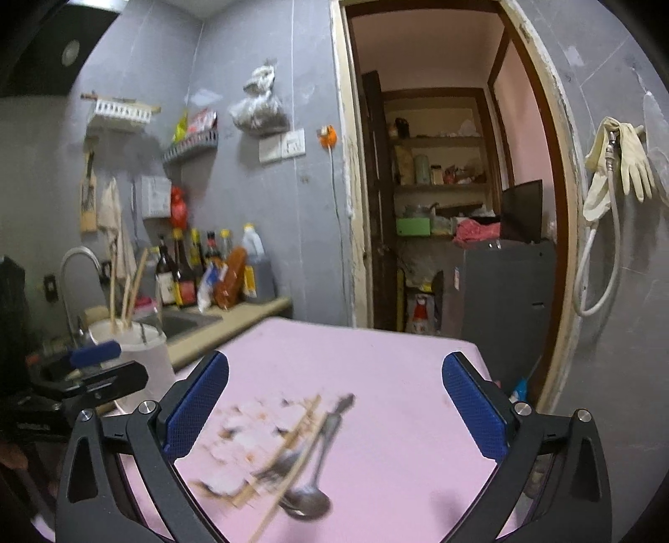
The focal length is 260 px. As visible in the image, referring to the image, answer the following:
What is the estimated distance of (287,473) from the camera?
19.5 centimetres

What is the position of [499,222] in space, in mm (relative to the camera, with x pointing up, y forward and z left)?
(381, 1421, -1116)

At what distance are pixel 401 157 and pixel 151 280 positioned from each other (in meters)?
1.833

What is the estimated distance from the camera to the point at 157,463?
40 millimetres

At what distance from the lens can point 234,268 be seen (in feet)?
2.484

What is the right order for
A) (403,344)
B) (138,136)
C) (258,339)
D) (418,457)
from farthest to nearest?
(138,136) > (258,339) > (403,344) > (418,457)

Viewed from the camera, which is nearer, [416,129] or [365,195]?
[365,195]

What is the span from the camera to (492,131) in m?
1.415

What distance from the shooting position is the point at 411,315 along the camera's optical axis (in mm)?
1725

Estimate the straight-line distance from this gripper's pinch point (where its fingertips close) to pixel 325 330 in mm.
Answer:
416

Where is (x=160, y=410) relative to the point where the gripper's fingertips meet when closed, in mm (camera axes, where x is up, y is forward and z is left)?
(-6, -69, 56)

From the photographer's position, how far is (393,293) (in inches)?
60.09

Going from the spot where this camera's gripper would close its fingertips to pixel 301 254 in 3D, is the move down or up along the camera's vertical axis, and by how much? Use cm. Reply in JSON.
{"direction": "up", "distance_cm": 11.5}

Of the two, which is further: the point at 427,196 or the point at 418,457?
the point at 427,196

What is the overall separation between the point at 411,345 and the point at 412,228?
1.456 metres

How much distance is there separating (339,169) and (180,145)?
64.2 cm

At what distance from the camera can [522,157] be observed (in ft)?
3.571

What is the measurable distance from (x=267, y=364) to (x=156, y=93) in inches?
46.97

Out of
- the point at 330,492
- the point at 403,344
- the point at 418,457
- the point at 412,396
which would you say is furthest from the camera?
the point at 403,344

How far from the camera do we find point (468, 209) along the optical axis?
1.673 metres

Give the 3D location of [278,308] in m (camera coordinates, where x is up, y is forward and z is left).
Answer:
(-0.090, 0.773, 0.163)

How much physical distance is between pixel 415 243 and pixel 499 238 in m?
0.701

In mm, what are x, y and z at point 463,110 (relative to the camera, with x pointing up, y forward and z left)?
(1378, 1568, -1074)

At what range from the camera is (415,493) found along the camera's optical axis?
15.7 centimetres

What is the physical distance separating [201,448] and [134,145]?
1057 millimetres

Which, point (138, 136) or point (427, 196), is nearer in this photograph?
point (138, 136)

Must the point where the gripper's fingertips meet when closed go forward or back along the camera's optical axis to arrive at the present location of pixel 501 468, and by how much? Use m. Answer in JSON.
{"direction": "back", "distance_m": 0.089}
